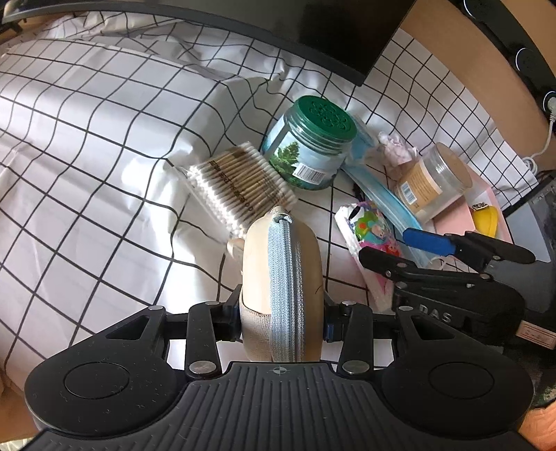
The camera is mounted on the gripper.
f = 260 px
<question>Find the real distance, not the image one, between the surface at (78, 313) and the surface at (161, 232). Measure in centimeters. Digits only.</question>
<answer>9.4</answer>
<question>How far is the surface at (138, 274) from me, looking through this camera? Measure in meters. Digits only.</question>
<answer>0.174</answer>
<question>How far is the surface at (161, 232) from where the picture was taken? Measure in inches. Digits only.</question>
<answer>7.4</answer>
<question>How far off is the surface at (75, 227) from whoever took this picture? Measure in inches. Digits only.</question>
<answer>6.5</answer>
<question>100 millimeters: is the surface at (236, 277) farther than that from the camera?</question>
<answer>yes</answer>
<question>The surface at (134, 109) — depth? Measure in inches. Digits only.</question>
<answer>7.9</answer>
